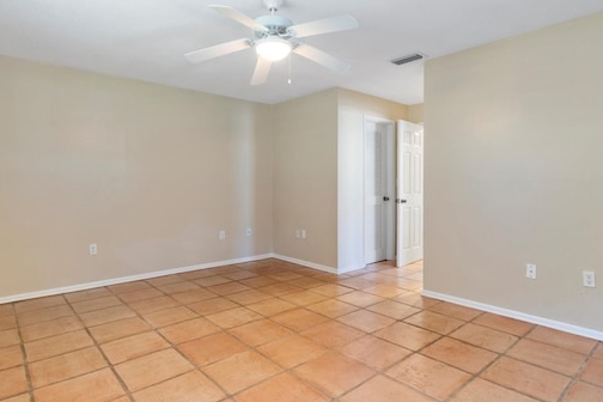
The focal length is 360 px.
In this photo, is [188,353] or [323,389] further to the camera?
[188,353]

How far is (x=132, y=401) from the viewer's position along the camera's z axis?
1956 millimetres

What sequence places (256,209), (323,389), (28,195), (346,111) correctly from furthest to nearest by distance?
(256,209) > (346,111) > (28,195) > (323,389)

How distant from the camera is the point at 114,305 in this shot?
3.47 metres

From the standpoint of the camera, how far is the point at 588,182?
2639 mm

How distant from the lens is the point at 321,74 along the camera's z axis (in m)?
4.00

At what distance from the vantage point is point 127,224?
4.28 meters

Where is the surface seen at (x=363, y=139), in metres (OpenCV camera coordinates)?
(0.85, -0.85, 4.88)

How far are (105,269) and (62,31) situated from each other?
8.25 ft

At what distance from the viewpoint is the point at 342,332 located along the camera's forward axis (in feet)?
9.22

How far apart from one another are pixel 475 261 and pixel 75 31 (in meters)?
3.98

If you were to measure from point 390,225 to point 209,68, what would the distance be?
10.8ft

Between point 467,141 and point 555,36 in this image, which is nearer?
point 555,36

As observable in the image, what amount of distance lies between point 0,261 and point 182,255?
1823mm

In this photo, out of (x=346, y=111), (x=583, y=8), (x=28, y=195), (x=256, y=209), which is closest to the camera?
(x=583, y=8)

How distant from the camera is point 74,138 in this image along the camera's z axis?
12.8 feet

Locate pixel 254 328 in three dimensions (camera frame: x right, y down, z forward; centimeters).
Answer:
(-38, 103, 291)

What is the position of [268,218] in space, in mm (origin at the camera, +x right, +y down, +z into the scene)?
(-515, 270, 5610)

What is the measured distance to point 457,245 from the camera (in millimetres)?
3407

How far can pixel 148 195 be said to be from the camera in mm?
4438

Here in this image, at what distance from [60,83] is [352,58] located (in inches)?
121

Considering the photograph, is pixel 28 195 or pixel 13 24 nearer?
pixel 13 24

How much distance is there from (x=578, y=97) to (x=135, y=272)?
4758 mm
